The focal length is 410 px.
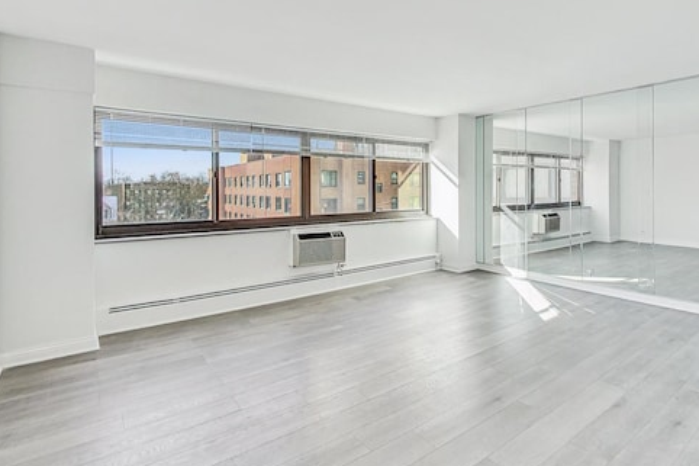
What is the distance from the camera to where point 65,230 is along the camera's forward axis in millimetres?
3589

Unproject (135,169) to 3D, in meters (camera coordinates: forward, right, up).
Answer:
(4.31, -2.12, 0.66)

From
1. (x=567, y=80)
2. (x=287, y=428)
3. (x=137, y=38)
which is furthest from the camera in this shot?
(x=567, y=80)

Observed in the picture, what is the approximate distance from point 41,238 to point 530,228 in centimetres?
563

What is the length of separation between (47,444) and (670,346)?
4.40 meters

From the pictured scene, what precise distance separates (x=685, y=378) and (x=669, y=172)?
8.81ft

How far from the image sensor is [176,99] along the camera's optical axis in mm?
4308

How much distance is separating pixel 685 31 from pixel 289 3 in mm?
2838

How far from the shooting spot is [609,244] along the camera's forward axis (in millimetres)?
5062

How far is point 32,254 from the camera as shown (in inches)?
137

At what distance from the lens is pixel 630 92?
14.4 ft

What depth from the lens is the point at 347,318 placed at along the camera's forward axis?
4378mm

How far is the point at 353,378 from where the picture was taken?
3.04m

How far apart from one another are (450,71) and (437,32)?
1064 millimetres

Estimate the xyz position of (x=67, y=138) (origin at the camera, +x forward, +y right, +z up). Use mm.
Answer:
(3540, -2272, 783)

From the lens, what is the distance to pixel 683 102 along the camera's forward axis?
162 inches

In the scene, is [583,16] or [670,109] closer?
[583,16]

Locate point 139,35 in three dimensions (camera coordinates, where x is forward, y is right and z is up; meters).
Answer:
(3.18, -1.57, 1.50)

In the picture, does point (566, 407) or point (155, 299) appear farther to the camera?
point (155, 299)

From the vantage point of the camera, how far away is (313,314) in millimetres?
4562

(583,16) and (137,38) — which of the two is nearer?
(583,16)

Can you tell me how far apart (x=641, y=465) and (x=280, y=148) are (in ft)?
14.5

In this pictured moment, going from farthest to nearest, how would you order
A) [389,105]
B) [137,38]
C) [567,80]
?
[389,105], [567,80], [137,38]
